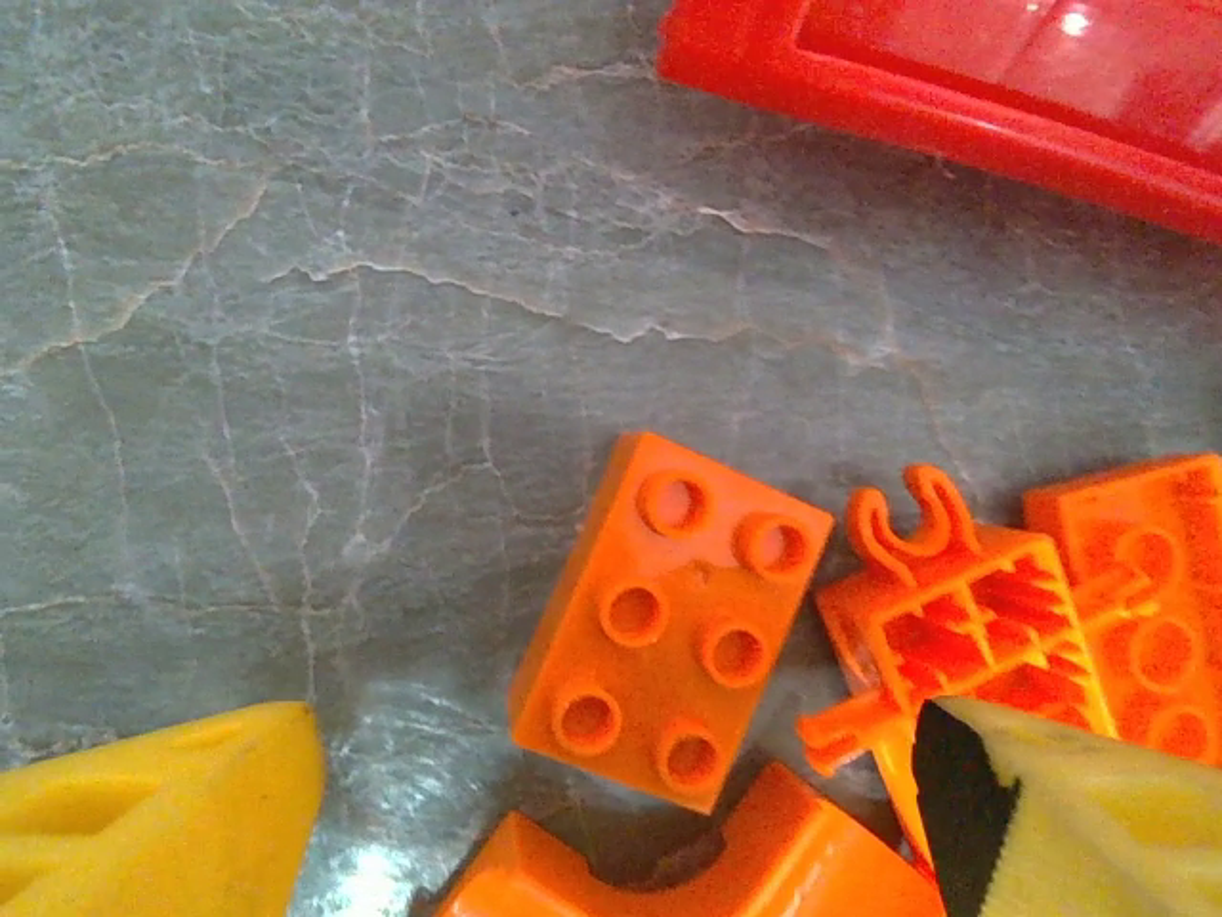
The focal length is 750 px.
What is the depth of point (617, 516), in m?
0.105
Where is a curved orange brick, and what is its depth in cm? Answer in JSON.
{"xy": [764, 860], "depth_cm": 11.4}
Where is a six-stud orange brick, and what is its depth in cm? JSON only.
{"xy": [669, 616], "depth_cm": 10.6}
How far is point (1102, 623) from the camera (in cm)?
11.5
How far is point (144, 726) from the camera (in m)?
0.114
